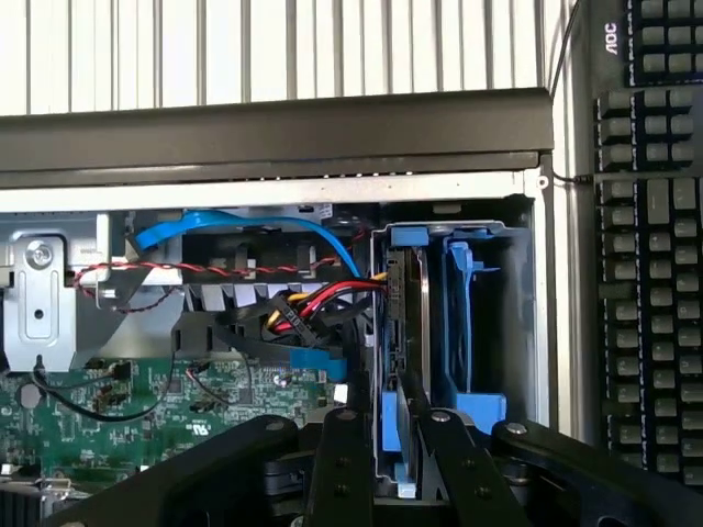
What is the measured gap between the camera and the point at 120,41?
381mm

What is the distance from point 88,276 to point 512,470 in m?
0.204

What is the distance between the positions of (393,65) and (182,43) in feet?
0.611

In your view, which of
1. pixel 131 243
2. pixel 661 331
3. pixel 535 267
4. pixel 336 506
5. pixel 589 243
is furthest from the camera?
pixel 589 243

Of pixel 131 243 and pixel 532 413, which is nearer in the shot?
pixel 532 413

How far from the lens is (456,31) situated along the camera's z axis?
35.6 centimetres

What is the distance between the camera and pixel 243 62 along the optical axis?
14.61 inches

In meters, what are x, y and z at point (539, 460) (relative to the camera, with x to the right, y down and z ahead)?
(0.041, 0.042, 0.093)

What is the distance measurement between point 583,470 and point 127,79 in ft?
1.427

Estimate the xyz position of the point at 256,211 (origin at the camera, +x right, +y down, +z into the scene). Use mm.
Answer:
(-43, -26, 197)

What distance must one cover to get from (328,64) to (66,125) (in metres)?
0.229

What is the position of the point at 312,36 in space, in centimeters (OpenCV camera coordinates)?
(-3.3, -19.8, 36.7)

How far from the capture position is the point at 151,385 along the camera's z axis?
1.148ft

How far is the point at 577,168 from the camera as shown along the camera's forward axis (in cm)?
33.6

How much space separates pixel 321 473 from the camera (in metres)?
0.081

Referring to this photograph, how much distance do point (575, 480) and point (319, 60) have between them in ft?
1.188

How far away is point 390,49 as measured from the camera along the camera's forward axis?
1.181 ft

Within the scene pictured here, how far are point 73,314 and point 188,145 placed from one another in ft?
0.508

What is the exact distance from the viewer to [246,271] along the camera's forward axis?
0.757ft

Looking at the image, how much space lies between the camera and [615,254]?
1.008 ft

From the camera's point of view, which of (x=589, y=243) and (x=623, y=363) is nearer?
(x=623, y=363)

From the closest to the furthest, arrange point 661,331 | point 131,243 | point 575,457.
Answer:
point 575,457 < point 131,243 < point 661,331

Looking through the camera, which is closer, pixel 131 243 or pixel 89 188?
pixel 89 188
